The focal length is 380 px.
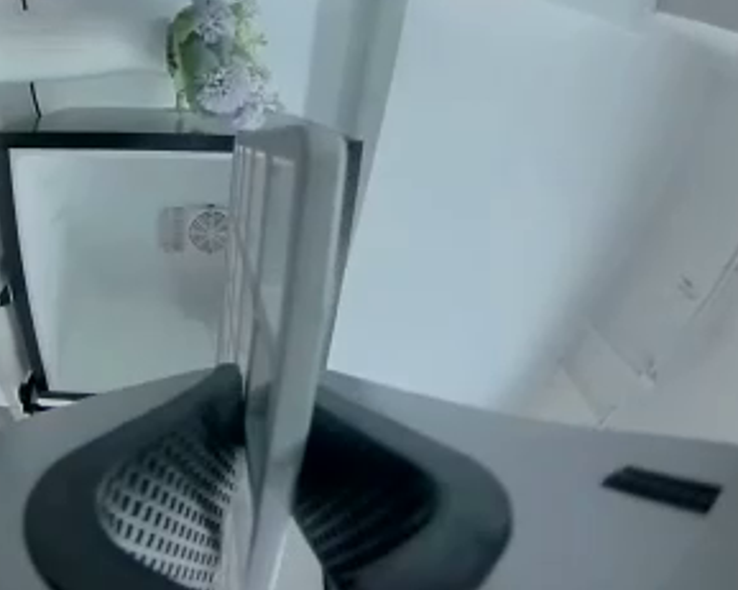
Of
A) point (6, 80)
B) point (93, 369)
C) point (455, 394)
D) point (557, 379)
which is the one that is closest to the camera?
point (6, 80)

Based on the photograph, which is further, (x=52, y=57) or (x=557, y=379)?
(x=557, y=379)

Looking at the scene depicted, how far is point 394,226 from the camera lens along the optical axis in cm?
105.0

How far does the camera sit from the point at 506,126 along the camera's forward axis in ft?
3.203

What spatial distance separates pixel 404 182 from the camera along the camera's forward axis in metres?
0.964

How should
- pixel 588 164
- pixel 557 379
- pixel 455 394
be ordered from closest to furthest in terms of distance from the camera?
1. pixel 588 164
2. pixel 455 394
3. pixel 557 379

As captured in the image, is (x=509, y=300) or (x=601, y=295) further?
(x=601, y=295)

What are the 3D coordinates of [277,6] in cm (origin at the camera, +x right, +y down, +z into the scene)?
(-16.8, -61.9, 66.2)

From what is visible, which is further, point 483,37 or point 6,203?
point 483,37

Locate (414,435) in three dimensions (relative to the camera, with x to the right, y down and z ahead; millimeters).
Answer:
(10, 29, 85)

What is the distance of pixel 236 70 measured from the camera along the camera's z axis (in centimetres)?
29.8

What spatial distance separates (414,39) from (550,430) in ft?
2.755

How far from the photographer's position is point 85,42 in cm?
26.3

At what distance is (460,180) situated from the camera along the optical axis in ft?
3.393

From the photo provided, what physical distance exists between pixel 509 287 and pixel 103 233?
1.354m

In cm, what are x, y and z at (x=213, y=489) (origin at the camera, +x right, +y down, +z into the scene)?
(-3.9, 5.5, 10.0)

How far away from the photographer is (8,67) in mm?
237

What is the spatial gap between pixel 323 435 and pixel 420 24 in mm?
850

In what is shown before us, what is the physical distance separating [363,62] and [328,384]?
93.3 centimetres

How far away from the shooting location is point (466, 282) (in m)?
1.349

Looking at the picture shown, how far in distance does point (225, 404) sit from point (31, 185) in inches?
17.03

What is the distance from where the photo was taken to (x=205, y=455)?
0.094 m

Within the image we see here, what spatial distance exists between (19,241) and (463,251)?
3.769 feet
